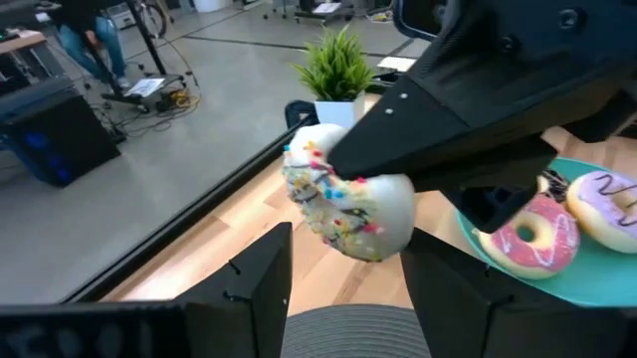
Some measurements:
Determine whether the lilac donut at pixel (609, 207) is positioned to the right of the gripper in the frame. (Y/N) Y
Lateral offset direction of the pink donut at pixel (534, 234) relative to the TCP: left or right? right
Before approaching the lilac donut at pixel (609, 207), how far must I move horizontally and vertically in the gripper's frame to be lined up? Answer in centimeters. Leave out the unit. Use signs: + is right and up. [25.6, -6.7]
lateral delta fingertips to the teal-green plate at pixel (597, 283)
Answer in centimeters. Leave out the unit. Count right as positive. 23.4
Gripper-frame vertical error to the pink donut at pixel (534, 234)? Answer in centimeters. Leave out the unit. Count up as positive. -9.4
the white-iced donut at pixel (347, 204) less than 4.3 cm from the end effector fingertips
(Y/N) Y
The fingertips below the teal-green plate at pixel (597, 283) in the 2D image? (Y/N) N
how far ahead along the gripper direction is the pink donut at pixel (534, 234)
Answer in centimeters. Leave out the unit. 17.2
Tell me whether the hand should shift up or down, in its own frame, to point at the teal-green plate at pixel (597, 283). down
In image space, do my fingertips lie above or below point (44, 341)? above
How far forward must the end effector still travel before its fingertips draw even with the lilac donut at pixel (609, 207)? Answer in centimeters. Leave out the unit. 17.4
